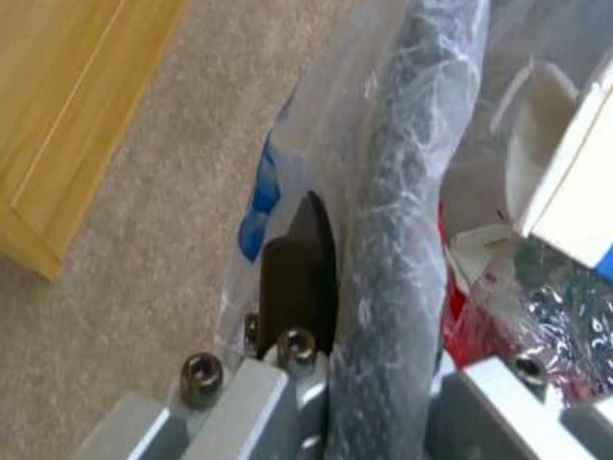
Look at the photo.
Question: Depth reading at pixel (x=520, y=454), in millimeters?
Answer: Estimated at 73 mm.

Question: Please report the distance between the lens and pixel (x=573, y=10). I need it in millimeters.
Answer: About 136 mm.

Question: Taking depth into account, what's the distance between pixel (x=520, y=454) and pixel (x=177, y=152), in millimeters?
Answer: That's roughly 453 mm.

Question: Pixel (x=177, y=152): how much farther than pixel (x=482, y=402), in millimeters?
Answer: 405 mm, approximately.

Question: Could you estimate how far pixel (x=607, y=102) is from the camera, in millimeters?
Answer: Somewhere near 128 mm.

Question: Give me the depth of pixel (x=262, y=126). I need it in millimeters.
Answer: Close to 493 mm.

